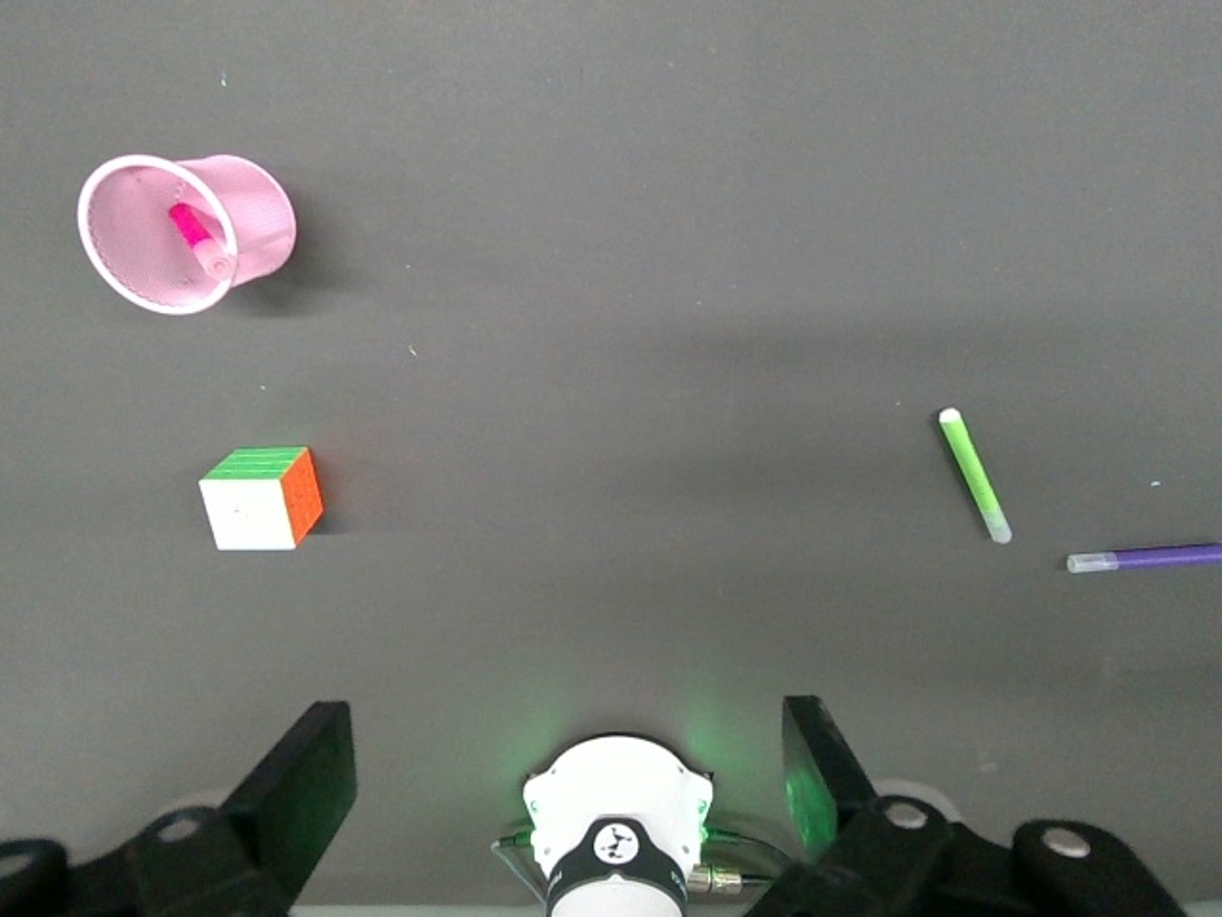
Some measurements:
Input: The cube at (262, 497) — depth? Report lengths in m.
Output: From where the picture was taken, the cube at (262, 497) is about 0.543 meters away.
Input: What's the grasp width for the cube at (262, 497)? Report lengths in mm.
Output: A gripper closing on the cube at (262, 497) needs an opening of about 86 millimeters.
